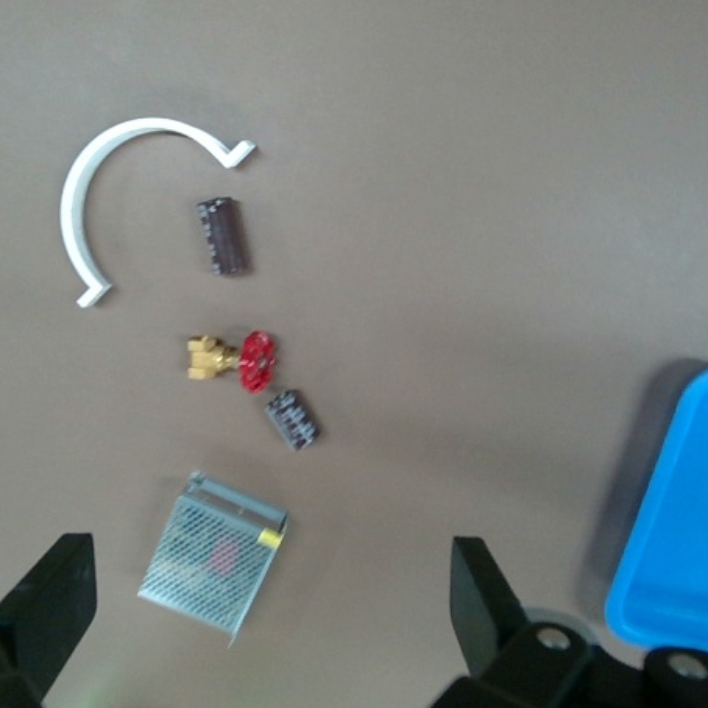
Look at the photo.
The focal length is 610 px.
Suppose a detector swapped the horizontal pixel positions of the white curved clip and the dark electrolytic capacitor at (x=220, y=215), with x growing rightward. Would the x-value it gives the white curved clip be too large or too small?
Too large.
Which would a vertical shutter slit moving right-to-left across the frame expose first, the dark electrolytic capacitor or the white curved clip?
The dark electrolytic capacitor.
